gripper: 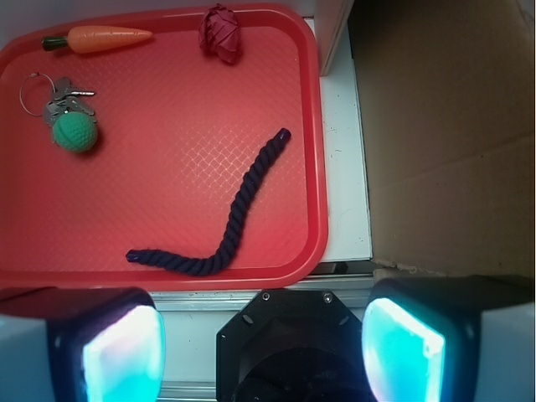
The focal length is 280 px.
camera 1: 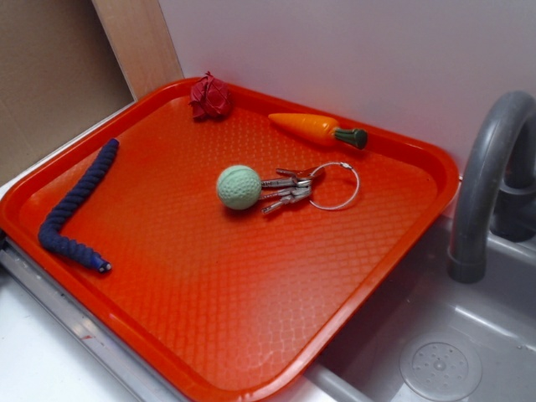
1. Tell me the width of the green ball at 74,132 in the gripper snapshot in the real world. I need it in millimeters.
It measures about 45 mm.
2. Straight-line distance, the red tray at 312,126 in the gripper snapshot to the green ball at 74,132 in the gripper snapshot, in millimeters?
256 mm
